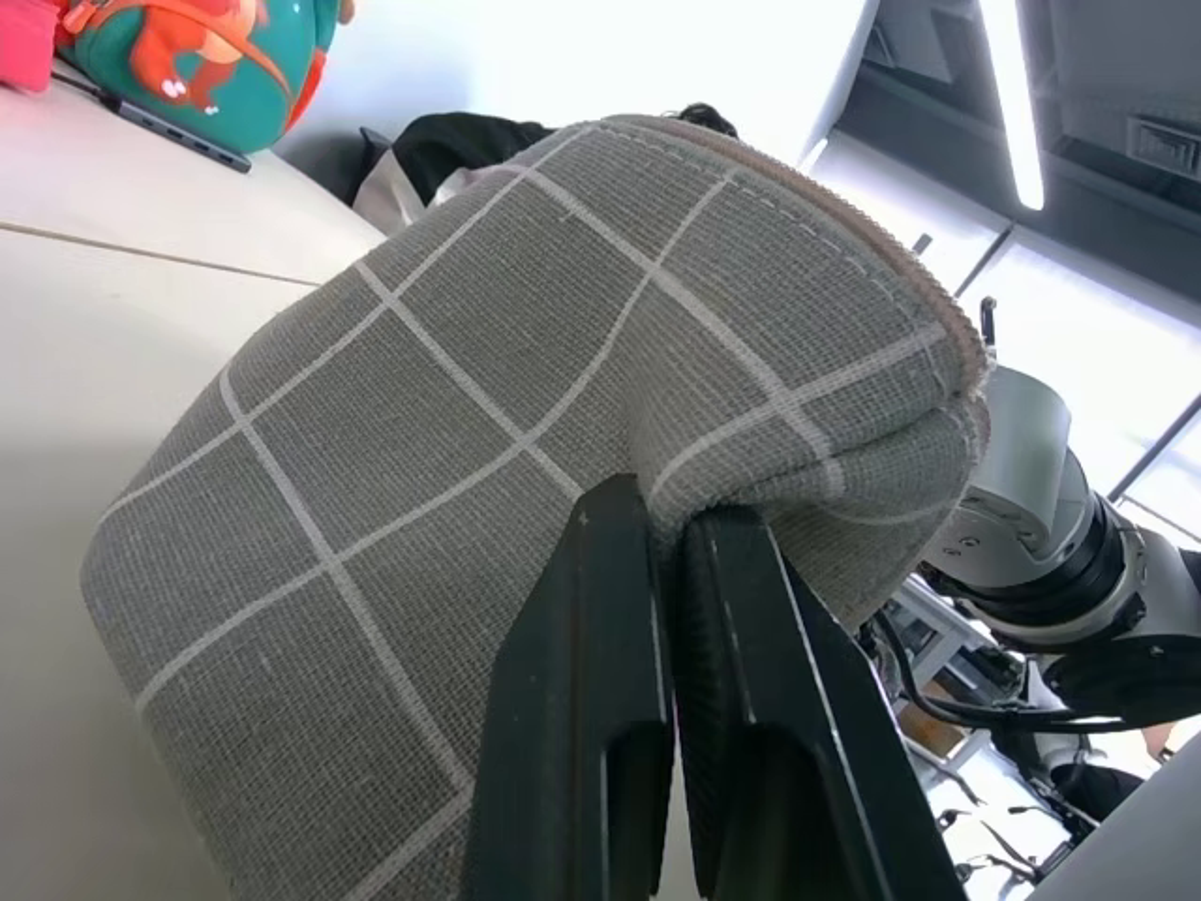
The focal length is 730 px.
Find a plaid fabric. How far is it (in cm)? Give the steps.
Pixel: (640, 301)
Edge pixels: (161, 745), (895, 247)
Span in the image = √((895 - 161)² + (745 - 247)²) = 887 px
Physical span ≈ 12.3 cm
Depth = focal length × physical span / span in the image = 730 × 12.3 / 887 = 10.1 cm
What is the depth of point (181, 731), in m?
0.10
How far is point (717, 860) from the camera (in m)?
0.07
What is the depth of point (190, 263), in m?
0.35
